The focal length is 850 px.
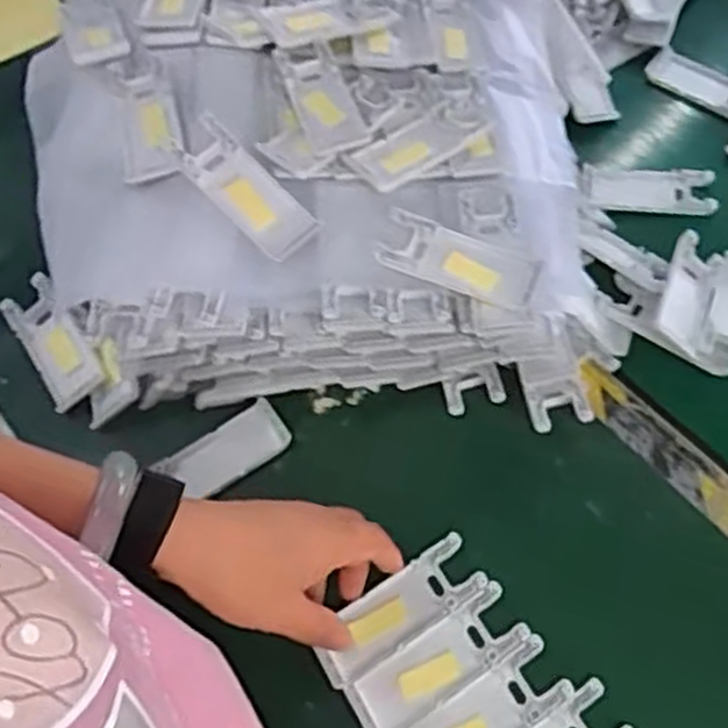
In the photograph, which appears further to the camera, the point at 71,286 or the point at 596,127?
the point at 596,127

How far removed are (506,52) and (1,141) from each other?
1.472 feet

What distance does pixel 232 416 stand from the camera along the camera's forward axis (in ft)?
2.036

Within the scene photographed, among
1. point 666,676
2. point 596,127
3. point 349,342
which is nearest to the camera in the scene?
point 666,676

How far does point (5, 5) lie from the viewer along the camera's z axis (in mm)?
871

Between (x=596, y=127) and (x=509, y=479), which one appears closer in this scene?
(x=509, y=479)

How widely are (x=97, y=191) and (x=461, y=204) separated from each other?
245 millimetres

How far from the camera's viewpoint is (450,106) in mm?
604

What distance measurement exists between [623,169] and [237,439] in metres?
0.384

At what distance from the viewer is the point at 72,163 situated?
617mm

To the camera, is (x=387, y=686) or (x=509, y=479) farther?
(x=509, y=479)

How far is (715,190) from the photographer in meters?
0.659

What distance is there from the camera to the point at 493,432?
1.901ft

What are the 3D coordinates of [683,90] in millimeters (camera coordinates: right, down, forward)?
(291, -249, 717)

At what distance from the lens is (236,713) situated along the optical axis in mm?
338

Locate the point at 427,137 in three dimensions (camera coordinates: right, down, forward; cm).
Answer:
(4.7, -16.0, 58.4)

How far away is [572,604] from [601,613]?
0.061 feet

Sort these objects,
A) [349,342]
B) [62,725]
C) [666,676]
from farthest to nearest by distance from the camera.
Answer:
[349,342] > [666,676] > [62,725]

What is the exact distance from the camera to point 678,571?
0.522 m

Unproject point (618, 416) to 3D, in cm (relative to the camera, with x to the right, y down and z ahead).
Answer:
(18.0, 3.6, 57.6)

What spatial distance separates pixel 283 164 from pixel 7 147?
0.343 meters

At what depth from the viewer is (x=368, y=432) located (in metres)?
0.602

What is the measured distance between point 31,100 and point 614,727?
1.918 ft
